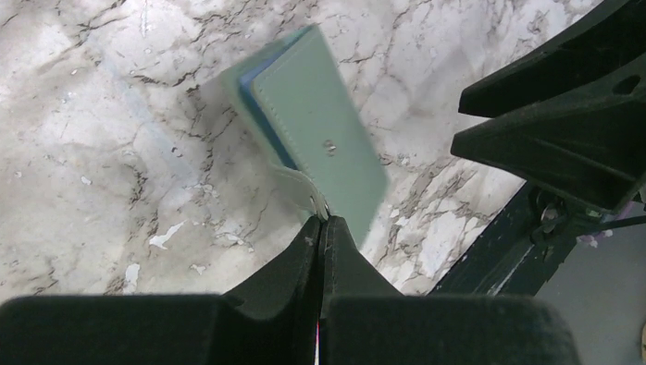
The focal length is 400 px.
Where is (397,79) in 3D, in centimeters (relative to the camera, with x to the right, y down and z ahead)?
(5.0, -7.0, 26.6)

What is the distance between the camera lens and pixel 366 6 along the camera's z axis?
0.243m

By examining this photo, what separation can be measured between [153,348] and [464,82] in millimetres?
309

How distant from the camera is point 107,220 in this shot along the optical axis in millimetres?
191

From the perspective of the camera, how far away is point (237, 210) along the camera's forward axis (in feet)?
0.733

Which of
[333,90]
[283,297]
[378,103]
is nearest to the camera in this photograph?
[283,297]

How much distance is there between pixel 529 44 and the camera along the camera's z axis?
0.338 m

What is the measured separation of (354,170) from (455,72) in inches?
5.22

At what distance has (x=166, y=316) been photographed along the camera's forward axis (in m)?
0.033

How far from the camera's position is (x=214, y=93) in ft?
0.674

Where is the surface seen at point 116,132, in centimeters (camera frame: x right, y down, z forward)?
(-9.4, -2.3, 18.6)

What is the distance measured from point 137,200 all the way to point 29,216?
1.64 inches

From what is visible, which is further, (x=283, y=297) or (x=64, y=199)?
(x=64, y=199)

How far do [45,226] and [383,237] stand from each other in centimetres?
19.5

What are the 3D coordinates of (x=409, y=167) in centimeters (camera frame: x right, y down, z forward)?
(6.3, -1.1, 28.7)

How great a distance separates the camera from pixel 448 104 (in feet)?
0.972

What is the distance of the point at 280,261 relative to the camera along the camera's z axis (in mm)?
99

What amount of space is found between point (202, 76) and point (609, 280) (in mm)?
566

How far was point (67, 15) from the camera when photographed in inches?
6.63

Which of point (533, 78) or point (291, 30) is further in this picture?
point (291, 30)

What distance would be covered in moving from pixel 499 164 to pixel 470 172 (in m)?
0.133

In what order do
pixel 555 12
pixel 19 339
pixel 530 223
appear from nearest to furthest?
1. pixel 19 339
2. pixel 555 12
3. pixel 530 223

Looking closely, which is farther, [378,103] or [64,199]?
[378,103]
